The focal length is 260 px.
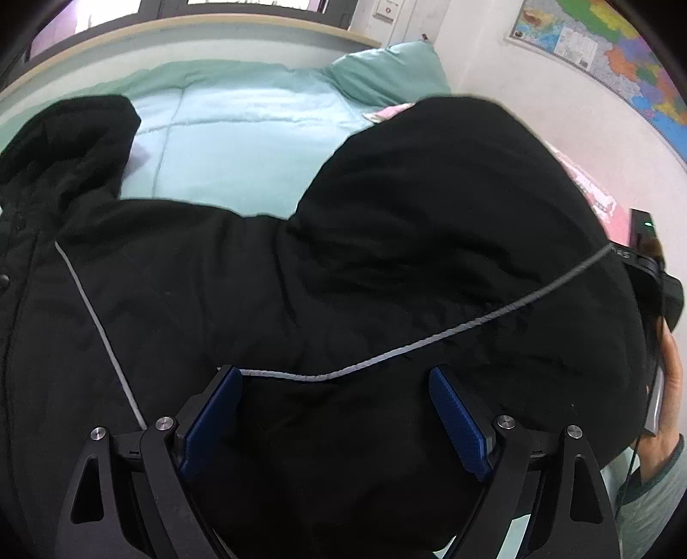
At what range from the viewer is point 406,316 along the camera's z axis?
0.121m

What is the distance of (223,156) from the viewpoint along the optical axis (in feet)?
0.870

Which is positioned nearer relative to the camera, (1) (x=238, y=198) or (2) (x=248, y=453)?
(2) (x=248, y=453)

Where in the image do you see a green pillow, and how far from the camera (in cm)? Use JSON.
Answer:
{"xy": [387, 73], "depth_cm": 47.7}

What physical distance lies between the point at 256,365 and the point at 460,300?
10.1 cm

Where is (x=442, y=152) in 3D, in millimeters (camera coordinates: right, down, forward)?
(53, -74, 117)

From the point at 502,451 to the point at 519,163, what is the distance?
133 mm

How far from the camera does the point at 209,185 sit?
225 mm

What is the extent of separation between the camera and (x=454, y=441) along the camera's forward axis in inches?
3.00

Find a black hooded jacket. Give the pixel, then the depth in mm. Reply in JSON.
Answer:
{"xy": [344, 267], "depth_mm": 143}

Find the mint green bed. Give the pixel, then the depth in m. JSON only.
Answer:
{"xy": [241, 129], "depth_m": 0.322}

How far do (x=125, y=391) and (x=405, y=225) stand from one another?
0.163 m

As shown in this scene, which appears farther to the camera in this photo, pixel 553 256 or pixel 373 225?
pixel 373 225

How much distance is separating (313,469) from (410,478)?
3.9cm

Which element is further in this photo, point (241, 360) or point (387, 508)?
point (241, 360)

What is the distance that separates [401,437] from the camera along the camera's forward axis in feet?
0.311

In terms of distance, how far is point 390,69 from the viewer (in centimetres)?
46.7

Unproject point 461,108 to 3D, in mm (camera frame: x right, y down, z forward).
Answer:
(75, -114, 119)

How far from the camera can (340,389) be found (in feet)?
0.371

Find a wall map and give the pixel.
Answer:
[610,52]

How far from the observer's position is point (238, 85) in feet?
1.403
